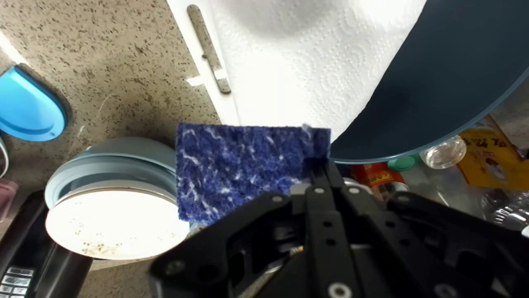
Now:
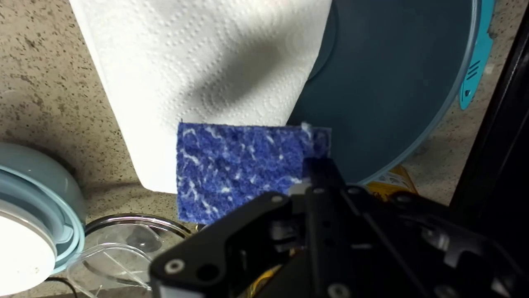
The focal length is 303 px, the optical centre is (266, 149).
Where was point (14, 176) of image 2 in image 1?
[150, 163]
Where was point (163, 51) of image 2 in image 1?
[295, 48]
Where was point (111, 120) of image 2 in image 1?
[207, 105]
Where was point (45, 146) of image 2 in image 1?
[156, 135]
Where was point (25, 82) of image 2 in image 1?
[137, 84]
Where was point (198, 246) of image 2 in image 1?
on the gripper
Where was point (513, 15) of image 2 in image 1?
out of view
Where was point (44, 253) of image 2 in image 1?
[182, 221]
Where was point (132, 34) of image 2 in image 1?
[272, 39]
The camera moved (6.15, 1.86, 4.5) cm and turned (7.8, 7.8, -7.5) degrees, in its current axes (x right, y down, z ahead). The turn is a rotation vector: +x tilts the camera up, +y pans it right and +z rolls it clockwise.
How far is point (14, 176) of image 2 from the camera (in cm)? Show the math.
Match in image 1: (150, 163)
Lens distortion: small
With the camera's turn undone = (150, 163) rotated by (-7.8, -7.8, 7.5) degrees = (94, 188)
Disparity in x = 94 - 14 = 80 px
Pixels from centre = 94 - 266 = -172 px
Depth = (focal length × move right - pixels from centre × move ahead) / disparity = (303 × 6.15 - (-172) × 4.5) / 80 = (1863.45 - (-774)) / 80 = 2637.45 / 80 = 33.0 cm
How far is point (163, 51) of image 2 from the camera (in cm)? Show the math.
Match in image 1: (295, 48)
Lens distortion: small
With the camera's turn undone = (295, 48) rotated by (-7.8, -7.8, 7.5) degrees = (263, 94)
Disparity in x = 263 - 163 = 100 px
Pixels from centre = 263 - 266 = -3 px
Depth = (focal length × move right - pixels from centre × move ahead) / disparity = (303 × 6.15 - (-3) × 4.5) / 100 = (1863.45 - (-13.5)) / 100 = 1876.95 / 100 = 18.8 cm
